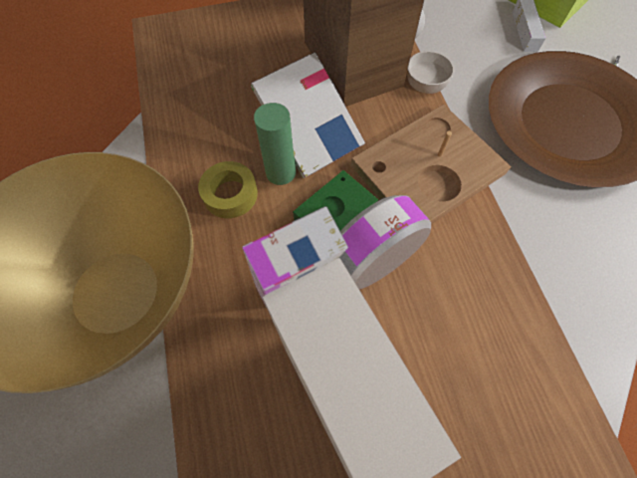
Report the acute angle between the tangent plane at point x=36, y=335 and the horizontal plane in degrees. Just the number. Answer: 50
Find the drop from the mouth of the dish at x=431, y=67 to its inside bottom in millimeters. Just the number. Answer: 12
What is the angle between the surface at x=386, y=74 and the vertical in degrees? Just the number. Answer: 0
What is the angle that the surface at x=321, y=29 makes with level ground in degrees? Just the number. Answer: 90
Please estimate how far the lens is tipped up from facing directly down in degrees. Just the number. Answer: 25
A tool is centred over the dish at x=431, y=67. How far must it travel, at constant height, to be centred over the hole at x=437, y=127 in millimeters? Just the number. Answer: 81
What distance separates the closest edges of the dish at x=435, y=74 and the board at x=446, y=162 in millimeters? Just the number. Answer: 25
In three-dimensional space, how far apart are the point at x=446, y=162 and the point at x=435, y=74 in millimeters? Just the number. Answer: 129
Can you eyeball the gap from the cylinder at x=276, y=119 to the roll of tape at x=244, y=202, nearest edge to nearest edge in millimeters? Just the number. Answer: 14
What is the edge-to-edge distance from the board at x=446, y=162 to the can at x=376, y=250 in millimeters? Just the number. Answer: 13
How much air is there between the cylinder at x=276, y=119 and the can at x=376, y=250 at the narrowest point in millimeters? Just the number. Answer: 99
